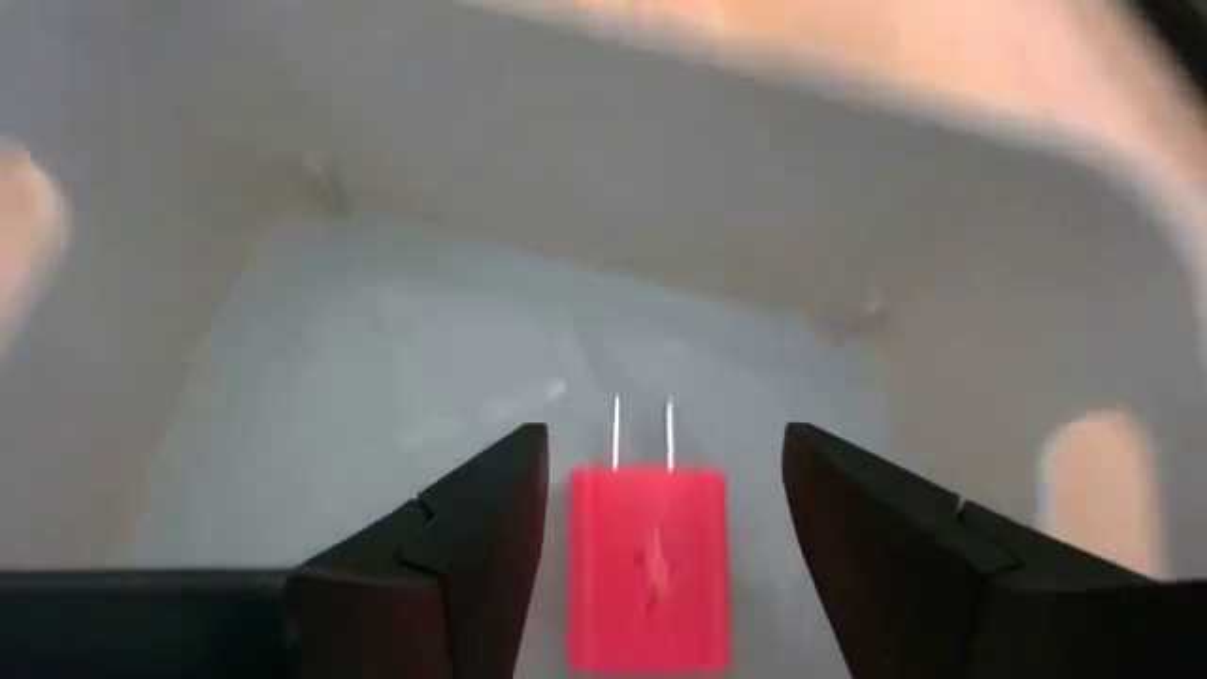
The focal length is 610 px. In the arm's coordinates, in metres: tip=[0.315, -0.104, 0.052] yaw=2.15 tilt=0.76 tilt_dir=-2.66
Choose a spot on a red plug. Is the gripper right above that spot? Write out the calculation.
Red plug: at (651, 544)
Going straight down, the gripper lands at: (655, 460)
Offset right in the picture: about -0.001 m
Offset up in the picture: about -0.016 m
Picture right, in the arm's axes = (cos(yaw), sin(yaw)) = (cos(2.15), sin(2.15)) = (-0.547, 0.837)
Picture up, in the arm's axes = (-sin(yaw), cos(yaw)) = (-0.837, -0.547)
Move = offset right * picture right + offset up * picture up = -0.001 * (-0.547, 0.837) + (-0.016) * (-0.837, -0.547) = (0.014, 0.008) m
Goal = tip + move = (0.315, -0.104) + (0.014, 0.008) = (0.329, -0.096) m
Distance to move = sqrt(0.014^2 + 0.008^2) = 0.016 m
Lined up (within 0.02 m)? 0.016 < 0.02, so yes
